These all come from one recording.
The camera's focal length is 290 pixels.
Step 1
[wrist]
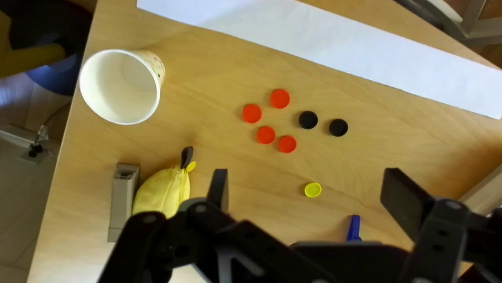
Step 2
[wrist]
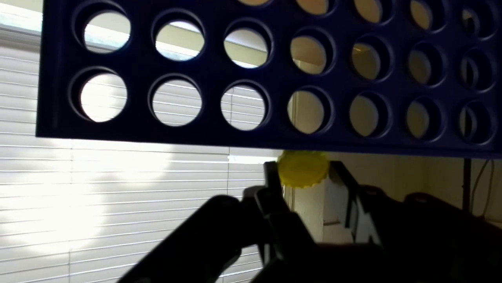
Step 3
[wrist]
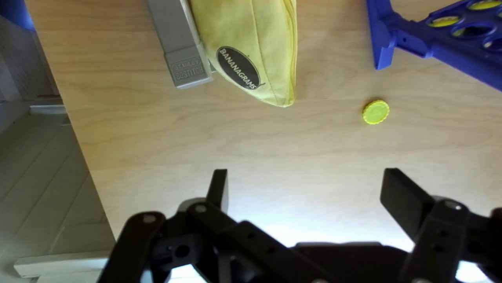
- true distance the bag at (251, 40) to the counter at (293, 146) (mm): 168
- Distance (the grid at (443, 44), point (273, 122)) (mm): 185
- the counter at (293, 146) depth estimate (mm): 374
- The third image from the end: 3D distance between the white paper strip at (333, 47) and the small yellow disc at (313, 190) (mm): 257
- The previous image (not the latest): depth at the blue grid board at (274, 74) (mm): 155
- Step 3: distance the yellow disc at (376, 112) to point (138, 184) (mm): 316
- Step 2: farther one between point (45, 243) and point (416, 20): point (45, 243)
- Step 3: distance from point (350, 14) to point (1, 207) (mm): 807
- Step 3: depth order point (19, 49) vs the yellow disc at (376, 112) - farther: point (19, 49)
